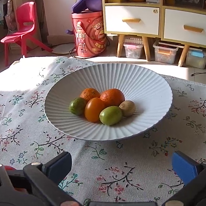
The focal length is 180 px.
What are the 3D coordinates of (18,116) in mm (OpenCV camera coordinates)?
(-166, 24, 317)

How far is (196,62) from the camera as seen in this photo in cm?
106.1

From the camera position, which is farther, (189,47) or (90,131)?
(189,47)

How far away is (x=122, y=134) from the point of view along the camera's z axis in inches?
8.53

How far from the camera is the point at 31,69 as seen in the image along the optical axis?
46.2 centimetres

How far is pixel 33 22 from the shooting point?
4.255 feet

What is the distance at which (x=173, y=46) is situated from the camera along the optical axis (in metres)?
1.074

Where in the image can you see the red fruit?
(9, 168)

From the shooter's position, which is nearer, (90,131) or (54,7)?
(90,131)

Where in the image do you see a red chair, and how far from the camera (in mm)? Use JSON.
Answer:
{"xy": [24, 27], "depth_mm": 1396}

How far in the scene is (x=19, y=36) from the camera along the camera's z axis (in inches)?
47.39

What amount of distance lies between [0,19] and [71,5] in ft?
2.771

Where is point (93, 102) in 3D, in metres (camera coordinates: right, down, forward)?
(-0.015, -0.001, 0.268)

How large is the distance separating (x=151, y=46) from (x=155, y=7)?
295 millimetres

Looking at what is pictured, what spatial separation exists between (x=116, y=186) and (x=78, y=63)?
34.3 centimetres

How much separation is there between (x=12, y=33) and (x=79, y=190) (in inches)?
63.96

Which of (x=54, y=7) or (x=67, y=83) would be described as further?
(x=54, y=7)

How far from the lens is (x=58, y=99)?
301 millimetres

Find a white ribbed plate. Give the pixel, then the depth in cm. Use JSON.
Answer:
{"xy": [147, 84], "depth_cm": 31.6}

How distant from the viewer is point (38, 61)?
49.5cm
